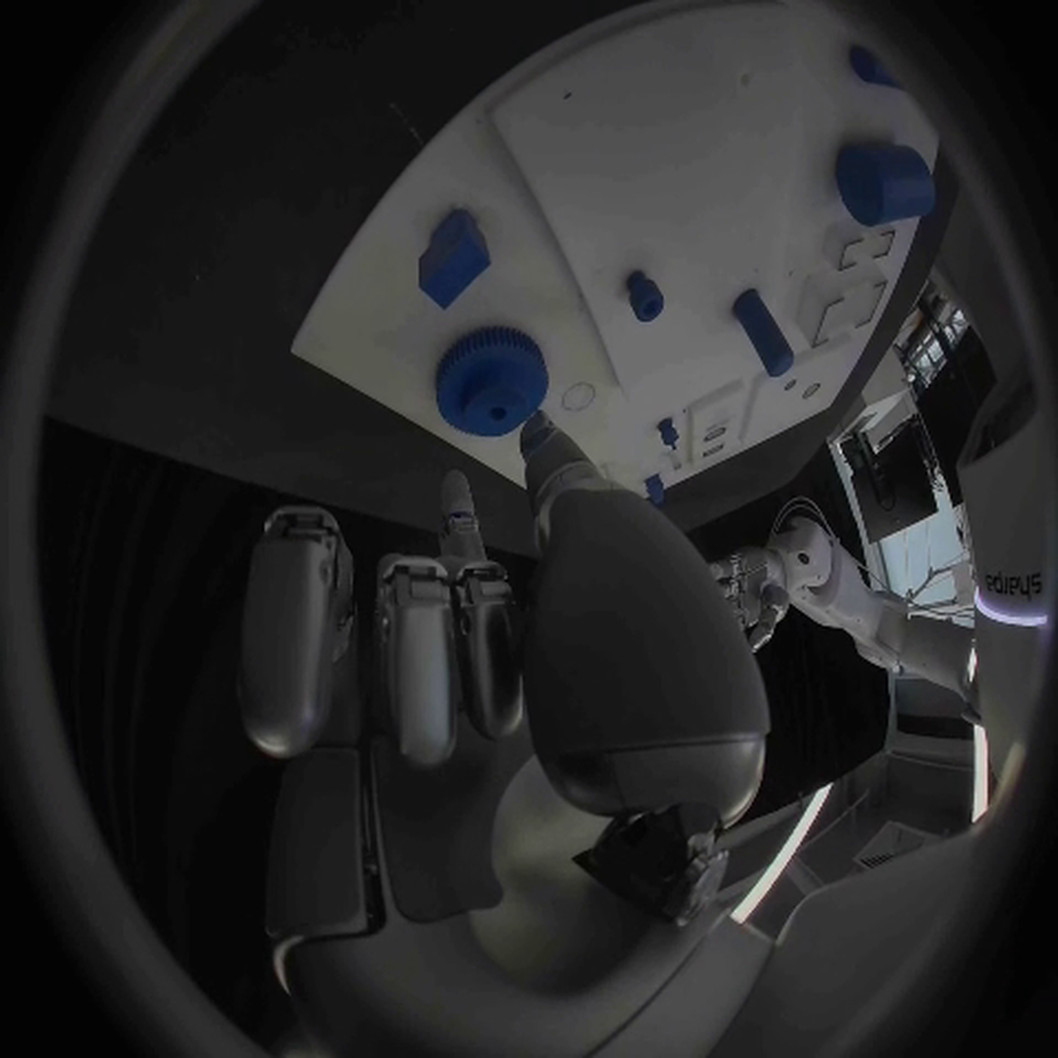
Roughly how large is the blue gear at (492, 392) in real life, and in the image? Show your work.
True span ~ 4.9 cm
Edges: (492, 329), (492, 435)
Span in pixels = 435 - 329 = 106 px
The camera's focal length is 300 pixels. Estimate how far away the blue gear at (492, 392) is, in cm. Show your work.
Depth = focal length * true span / span in pixels = 300 * 4.9 / 106 = 13.9 cm
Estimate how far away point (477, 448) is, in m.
0.212
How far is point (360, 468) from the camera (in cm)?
20.0
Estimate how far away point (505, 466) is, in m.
0.241
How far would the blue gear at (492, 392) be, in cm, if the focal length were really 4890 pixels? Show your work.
Depth = focal length * true span / span in pixels = 4890 * 4.9 / 106 = 226.0 cm
